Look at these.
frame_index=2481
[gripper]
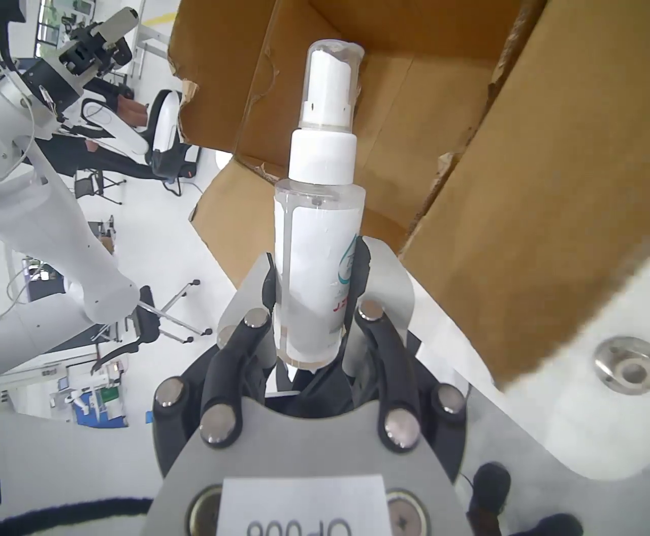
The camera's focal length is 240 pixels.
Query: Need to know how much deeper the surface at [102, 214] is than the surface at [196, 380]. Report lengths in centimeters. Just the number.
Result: 366.8
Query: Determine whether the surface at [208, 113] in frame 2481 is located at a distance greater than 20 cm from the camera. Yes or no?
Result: Yes
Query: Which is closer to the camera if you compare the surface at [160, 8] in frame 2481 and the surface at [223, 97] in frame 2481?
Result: surface at [223, 97] in frame 2481
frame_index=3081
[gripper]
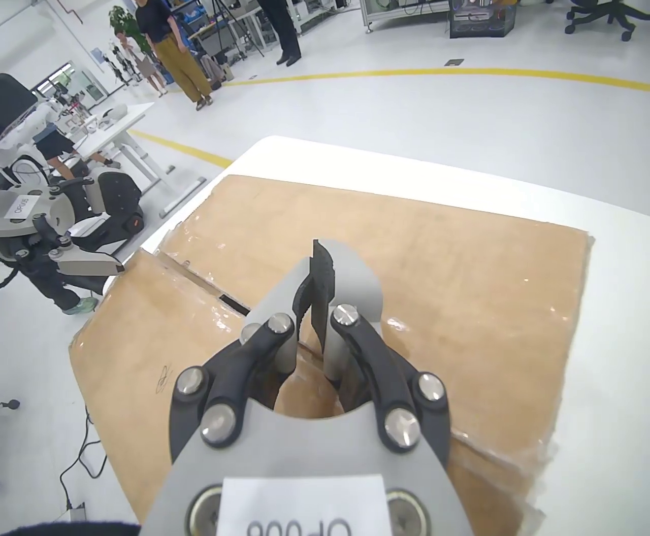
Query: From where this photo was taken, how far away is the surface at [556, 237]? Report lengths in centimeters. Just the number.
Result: 11.3
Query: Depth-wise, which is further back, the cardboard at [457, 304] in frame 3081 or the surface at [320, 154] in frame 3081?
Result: surface at [320, 154] in frame 3081
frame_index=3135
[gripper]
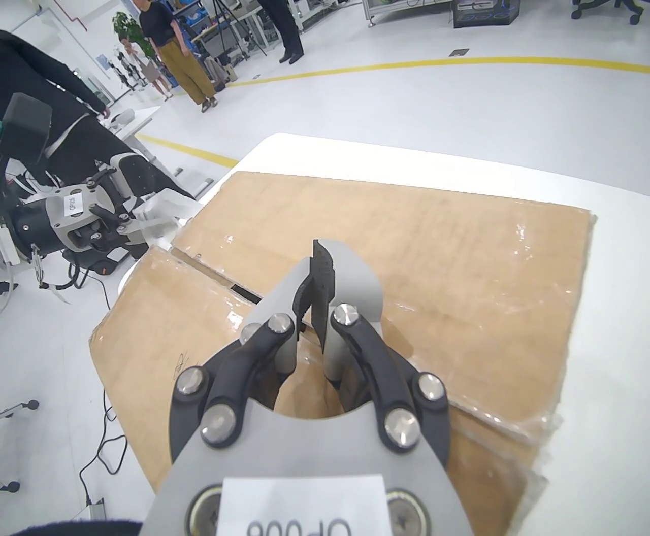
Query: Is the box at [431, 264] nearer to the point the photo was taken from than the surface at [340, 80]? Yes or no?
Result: Yes
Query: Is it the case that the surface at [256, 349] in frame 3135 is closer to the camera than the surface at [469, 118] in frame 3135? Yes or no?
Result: Yes
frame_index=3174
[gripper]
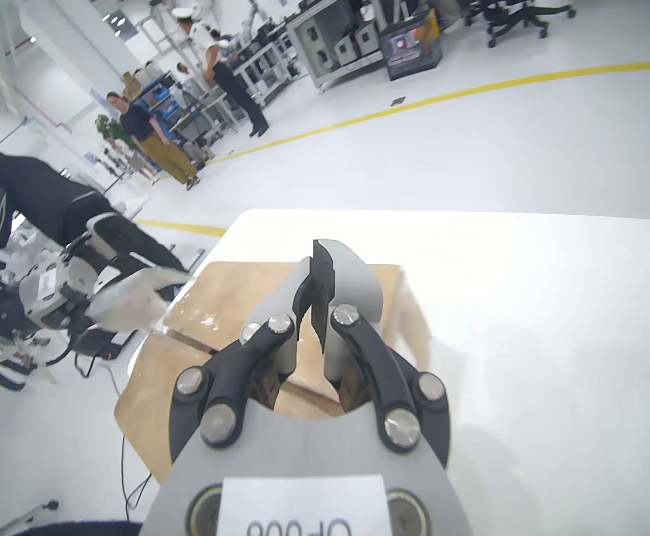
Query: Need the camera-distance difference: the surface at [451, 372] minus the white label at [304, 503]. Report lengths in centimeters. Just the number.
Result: 23.3
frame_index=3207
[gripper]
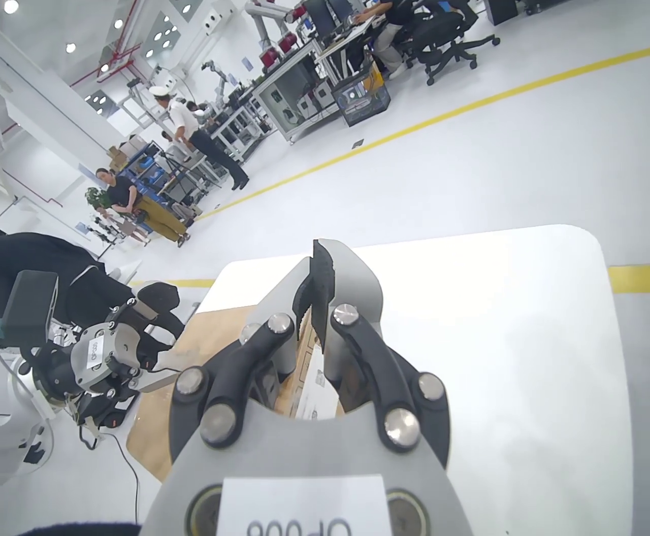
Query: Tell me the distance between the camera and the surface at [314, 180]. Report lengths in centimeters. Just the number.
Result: 247.2
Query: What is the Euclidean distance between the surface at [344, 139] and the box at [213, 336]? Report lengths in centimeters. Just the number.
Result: 271.9
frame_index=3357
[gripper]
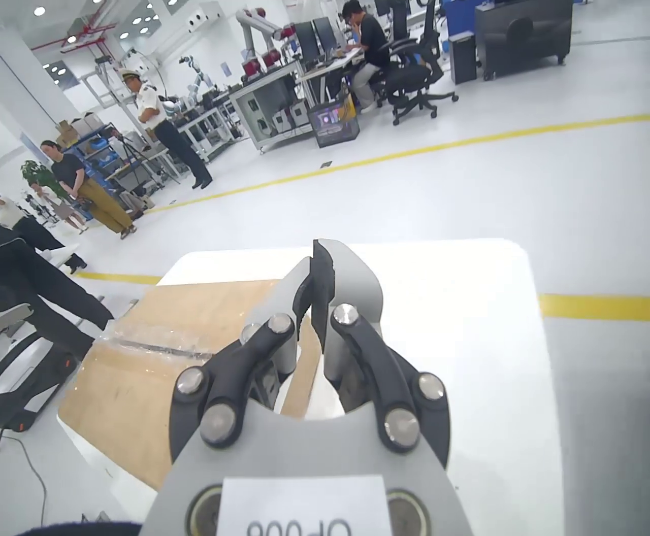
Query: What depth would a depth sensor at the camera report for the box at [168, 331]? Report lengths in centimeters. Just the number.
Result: 34.8
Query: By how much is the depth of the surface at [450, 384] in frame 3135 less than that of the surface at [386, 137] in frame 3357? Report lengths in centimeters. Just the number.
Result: 232.4
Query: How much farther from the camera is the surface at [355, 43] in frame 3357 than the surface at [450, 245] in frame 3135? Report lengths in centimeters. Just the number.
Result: 267.5
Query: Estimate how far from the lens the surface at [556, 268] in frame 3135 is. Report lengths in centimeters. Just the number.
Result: 10.5
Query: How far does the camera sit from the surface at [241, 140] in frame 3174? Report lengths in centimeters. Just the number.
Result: 381.0
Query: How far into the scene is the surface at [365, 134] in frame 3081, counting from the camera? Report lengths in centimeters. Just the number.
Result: 161.5
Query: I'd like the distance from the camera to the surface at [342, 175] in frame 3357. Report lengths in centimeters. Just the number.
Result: 221.9
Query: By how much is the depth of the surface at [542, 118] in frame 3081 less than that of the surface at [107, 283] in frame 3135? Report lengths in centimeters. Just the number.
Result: 65.1
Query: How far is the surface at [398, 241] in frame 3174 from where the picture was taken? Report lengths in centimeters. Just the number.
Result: 42.7
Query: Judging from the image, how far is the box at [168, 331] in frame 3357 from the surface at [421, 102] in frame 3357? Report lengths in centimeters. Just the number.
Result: 298.8
